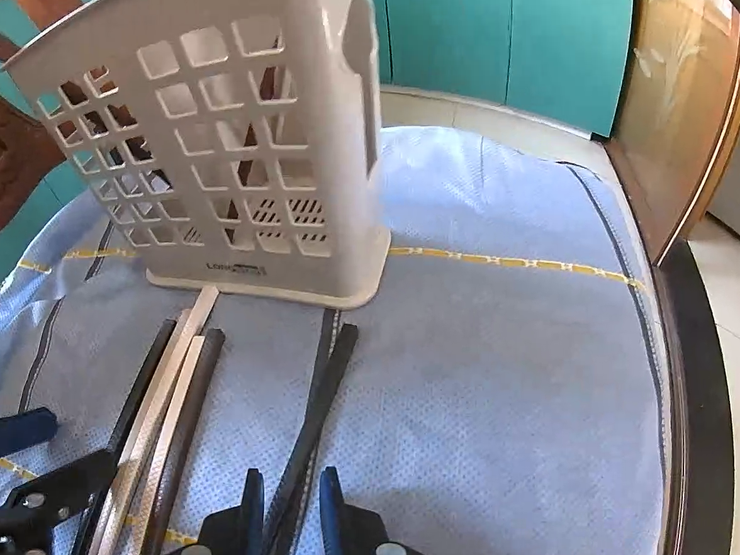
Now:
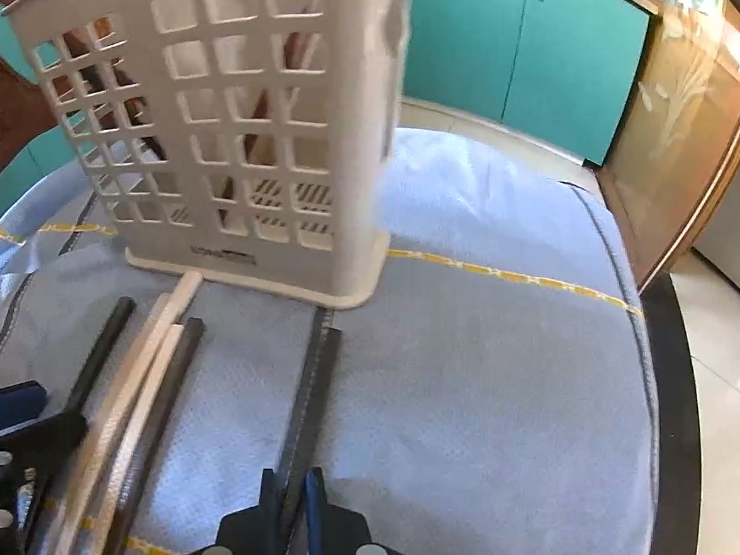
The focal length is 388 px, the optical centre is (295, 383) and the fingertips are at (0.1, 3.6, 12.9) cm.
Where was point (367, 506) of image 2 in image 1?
[382, 503]
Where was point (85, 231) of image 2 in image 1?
[107, 255]
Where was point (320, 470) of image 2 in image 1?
[335, 469]
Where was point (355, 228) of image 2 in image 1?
[349, 234]
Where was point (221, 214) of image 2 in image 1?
[228, 233]
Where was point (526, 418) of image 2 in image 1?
[531, 399]
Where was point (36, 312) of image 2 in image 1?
[68, 335]
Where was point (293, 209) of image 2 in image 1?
[291, 223]
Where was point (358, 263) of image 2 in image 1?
[358, 266]
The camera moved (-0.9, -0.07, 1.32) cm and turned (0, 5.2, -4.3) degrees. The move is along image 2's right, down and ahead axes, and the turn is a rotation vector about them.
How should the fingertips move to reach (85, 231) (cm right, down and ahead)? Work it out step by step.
Same point in image 1: (107, 255)
Lens distortion: too large to triangulate
Depth by eye ≈ 19.7 cm
Right of the camera ≈ -12.7 cm
Down from the camera ≈ -9.2 cm
From the fingertips = (right, down, depth) − fingertips = (-12.7, -9.2, 19.7) − (0.1, 3.6, 12.9) = (-12.8, -12.8, 6.8) cm
Between the fingers? no
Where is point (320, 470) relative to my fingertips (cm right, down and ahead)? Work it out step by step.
Same point in image 1: (335, 469)
Lens distortion: small
With the camera's turn undone = (335, 469) rotated by (0, -5.2, 4.3) degrees = (293, 470)
Parallax in x = 293 − 320 = -27 px
Pixels from centre = 293 − 295 = -2 px
Depth = (focal length × move right − pixels from centre × move ahead) / parallax = (388 × (-0.9) − (-2) × 1.32) / (-27) = (-349.2 − (-2.64)) / (-27) = -346.56 / (-27) = 12.8 cm
Right of the camera = (x − centre x) × depth / focal length = (320 − 295) × 12.8 / 388 = 0.8 cm
Down from the camera = (y − centre y) × depth / focal length = (470 − 383) × 12.8 / 388 = 2.9 cm
From the fingertips = (right, down, depth) − fingertips = (0.8, 2.9, 12.8) − (0.1, 3.6, 12.9) = (0.7, -0.7, -0.1) cm
Between the fingers? yes
